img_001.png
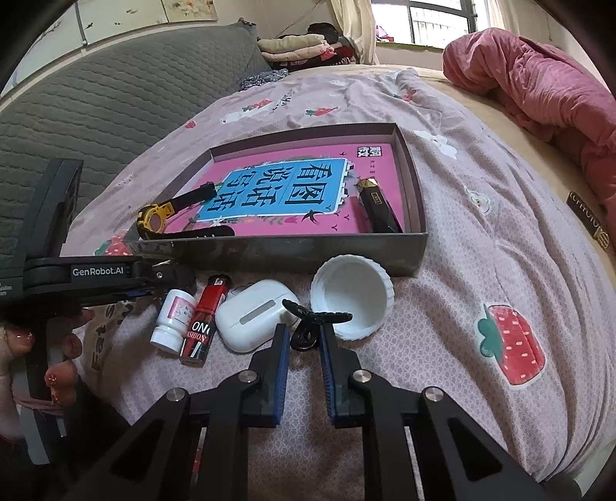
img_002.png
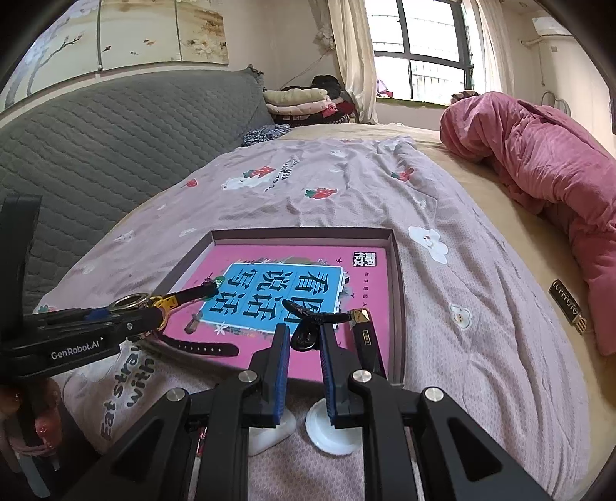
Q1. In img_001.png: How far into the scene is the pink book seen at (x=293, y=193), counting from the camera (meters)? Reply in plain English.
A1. About 0.237 meters from the camera.

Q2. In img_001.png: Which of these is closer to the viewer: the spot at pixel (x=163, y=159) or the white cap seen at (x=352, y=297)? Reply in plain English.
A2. The nearer one is the white cap seen at (x=352, y=297).

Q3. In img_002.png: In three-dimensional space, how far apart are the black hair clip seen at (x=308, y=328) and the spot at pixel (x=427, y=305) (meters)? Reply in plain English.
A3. 0.186 meters or so.

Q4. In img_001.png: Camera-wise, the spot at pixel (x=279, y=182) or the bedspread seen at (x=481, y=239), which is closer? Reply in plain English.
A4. The bedspread seen at (x=481, y=239) sits closer.

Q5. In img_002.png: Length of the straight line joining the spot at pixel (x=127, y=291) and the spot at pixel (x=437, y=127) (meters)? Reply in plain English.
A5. Best guess: 3.130 meters.

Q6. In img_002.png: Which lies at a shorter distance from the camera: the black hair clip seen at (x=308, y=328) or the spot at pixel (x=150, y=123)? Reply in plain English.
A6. That's the black hair clip seen at (x=308, y=328).

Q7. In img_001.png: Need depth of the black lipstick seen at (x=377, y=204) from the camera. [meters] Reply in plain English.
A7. About 0.162 meters.

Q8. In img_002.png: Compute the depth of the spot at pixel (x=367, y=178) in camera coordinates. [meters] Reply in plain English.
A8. Depth: 0.555 meters.

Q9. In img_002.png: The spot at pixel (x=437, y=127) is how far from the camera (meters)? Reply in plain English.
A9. It's roughly 2.126 meters from the lens.

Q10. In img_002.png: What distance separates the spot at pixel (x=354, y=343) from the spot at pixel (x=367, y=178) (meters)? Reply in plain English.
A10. That's roughly 0.466 meters.

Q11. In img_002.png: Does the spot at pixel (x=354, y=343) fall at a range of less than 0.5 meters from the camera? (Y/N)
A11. Y.

